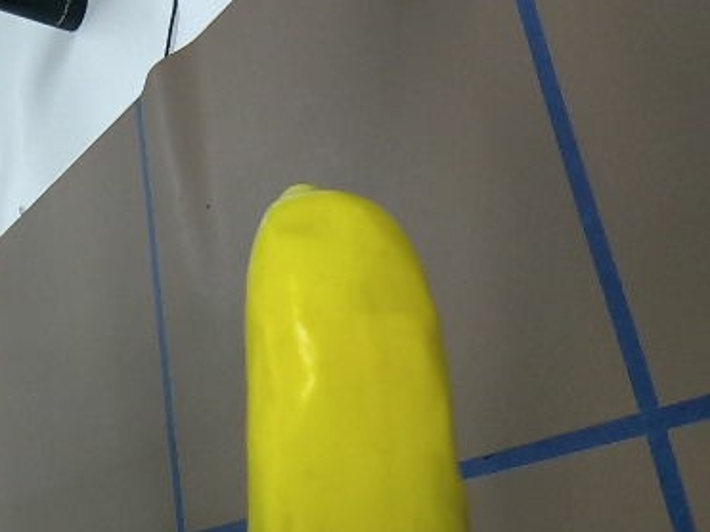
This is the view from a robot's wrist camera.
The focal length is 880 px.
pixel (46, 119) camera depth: 1.23 m
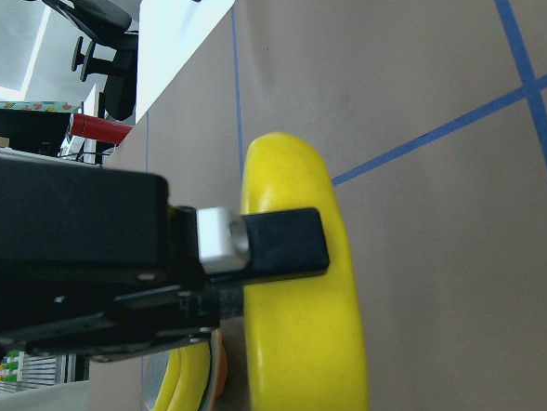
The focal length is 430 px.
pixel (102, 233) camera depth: 0.10 m
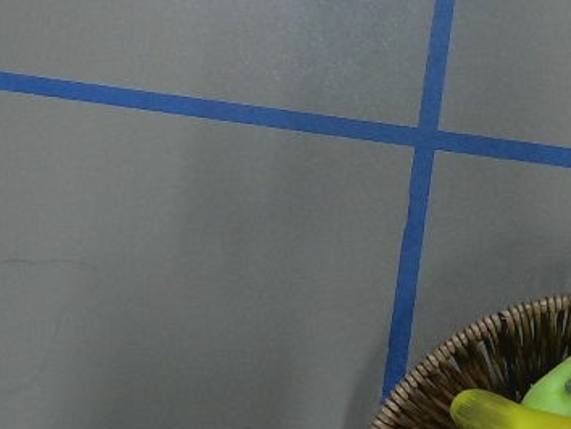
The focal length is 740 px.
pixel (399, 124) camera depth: 0.38 m
